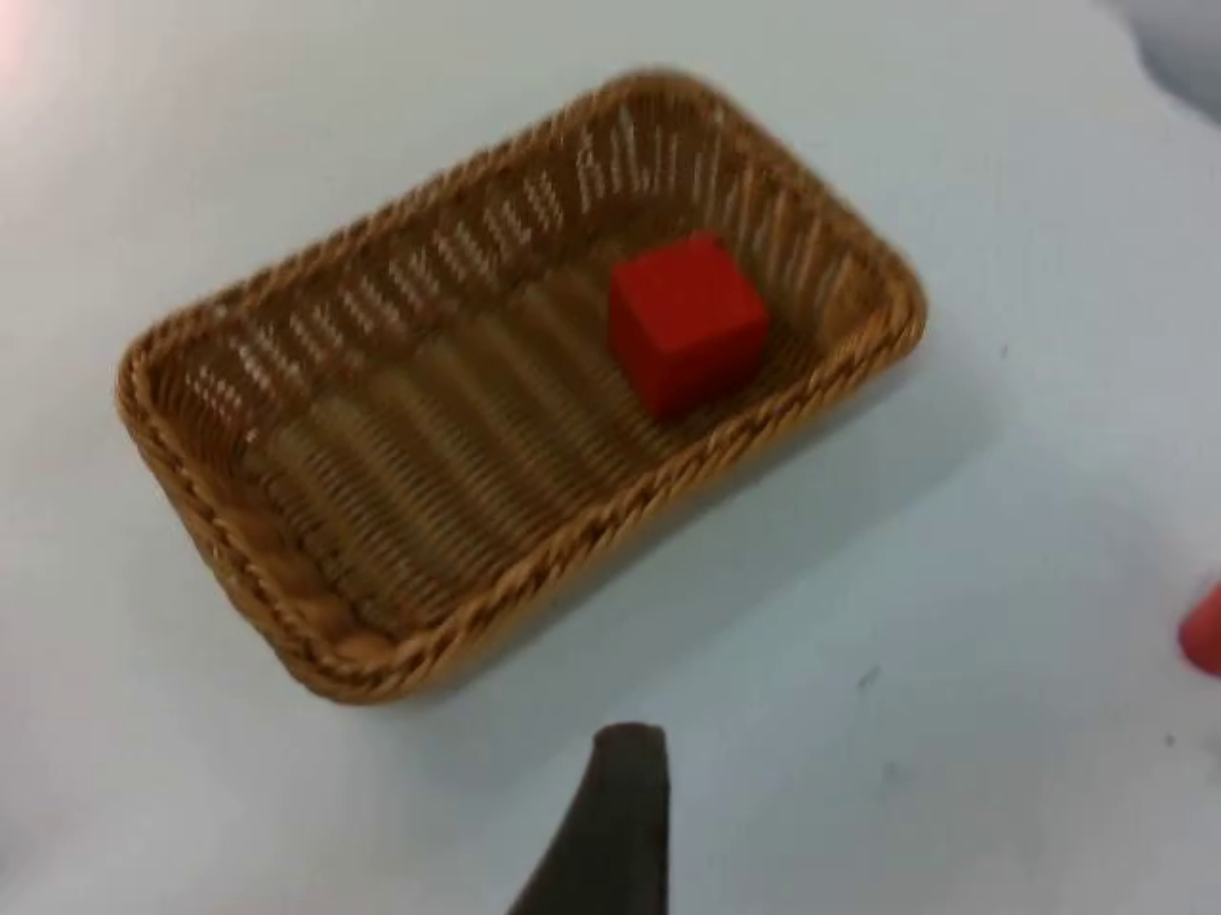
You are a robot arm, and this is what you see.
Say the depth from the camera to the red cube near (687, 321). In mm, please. It's about 466 mm away.
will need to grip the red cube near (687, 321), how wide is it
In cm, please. The red cube near (687, 321): about 6.9 cm.
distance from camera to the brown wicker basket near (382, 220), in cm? 50.0 cm, roughly.
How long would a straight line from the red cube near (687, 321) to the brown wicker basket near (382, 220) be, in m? They're about 0.142 m apart.
